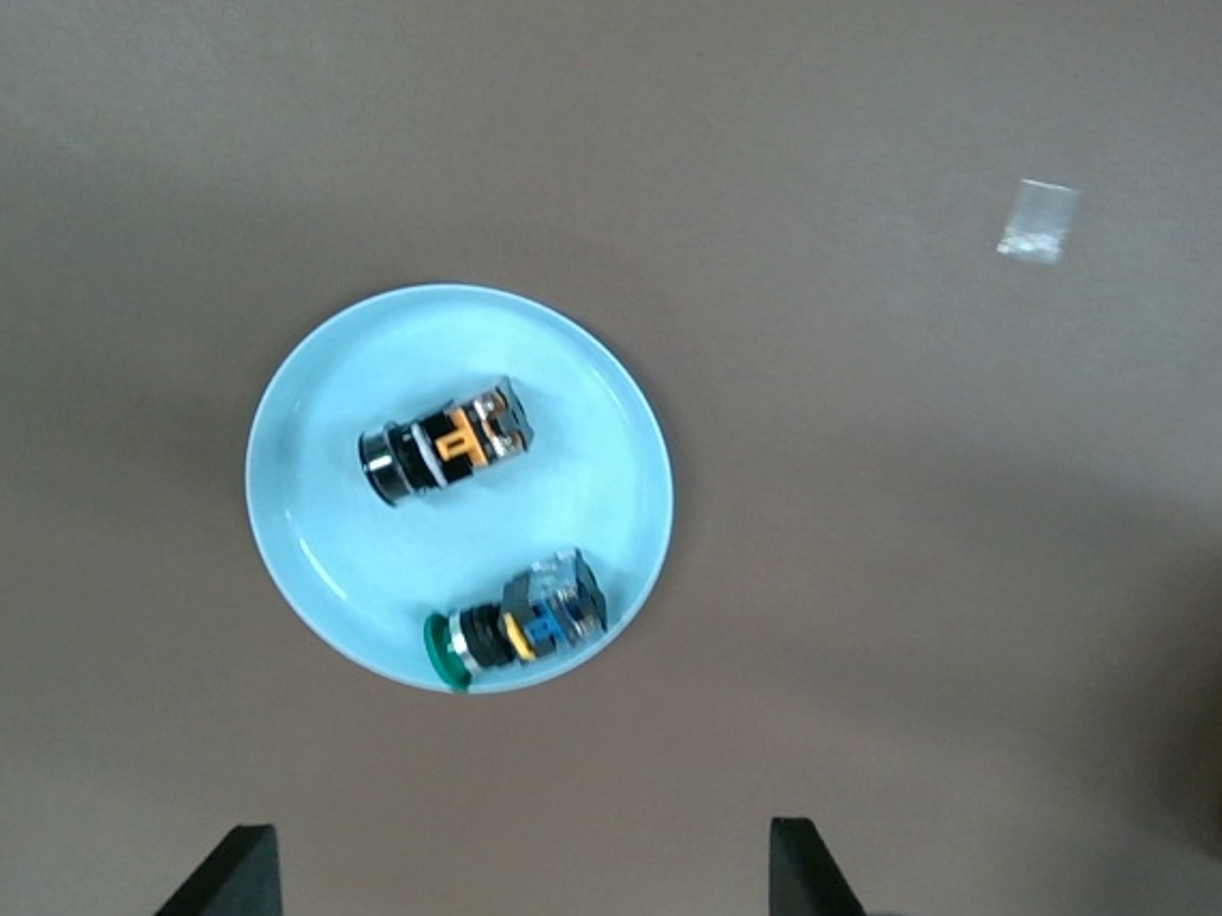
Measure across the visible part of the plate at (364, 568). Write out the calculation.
Physical size ≈ 18.6 cm
Edge pixels: (247, 489), (670, 489)
Size in pixels = 670 − 247 = 423 px
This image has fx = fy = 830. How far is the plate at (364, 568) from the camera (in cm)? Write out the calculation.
Distance from the camera = focal length × physical size / size in pixels = 830 × 18.6 / 423 = 36.5 cm
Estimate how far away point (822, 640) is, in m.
0.40
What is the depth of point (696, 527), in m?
0.39
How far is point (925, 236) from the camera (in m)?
0.34
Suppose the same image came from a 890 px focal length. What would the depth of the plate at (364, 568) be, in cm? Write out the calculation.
Distance from the camera = focal length × physical size / size in pixels = 890 × 18.6 / 423 = 39.1 cm
